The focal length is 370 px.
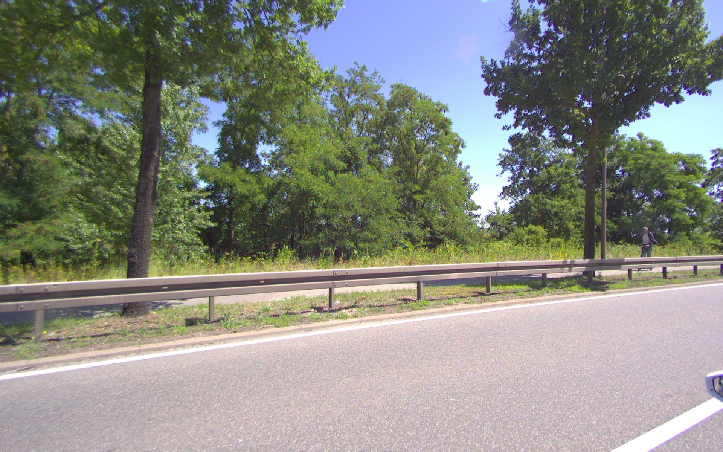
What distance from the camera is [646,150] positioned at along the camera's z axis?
1269 inches

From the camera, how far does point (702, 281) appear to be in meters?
11.0

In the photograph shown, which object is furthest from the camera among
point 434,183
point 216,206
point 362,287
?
point 434,183

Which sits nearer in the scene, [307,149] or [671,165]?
[307,149]

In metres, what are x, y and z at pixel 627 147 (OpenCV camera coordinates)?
(24.81, -7.38, 34.94)

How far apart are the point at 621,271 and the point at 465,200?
1804 cm

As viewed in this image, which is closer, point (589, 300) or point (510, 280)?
point (589, 300)

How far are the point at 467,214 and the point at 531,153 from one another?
7.16 m

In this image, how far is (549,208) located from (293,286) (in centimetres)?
2666

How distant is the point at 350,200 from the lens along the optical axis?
17459mm

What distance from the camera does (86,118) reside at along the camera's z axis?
645 inches

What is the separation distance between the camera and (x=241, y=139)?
63.6 feet

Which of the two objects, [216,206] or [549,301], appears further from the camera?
[216,206]

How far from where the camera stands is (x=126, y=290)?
4.80m

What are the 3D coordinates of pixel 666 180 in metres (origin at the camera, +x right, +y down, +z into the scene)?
(25.22, -3.82, 30.96)

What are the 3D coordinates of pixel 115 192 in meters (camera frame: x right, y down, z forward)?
(-7.30, -1.02, 10.88)

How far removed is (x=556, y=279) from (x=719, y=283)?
493 centimetres

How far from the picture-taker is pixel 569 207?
27421mm

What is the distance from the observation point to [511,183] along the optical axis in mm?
33560

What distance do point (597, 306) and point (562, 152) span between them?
27449 millimetres

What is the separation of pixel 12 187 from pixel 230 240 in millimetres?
8949

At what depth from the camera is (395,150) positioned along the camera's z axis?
23.9m

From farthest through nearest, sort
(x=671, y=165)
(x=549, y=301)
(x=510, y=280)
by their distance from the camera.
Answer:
(x=671, y=165) → (x=510, y=280) → (x=549, y=301)
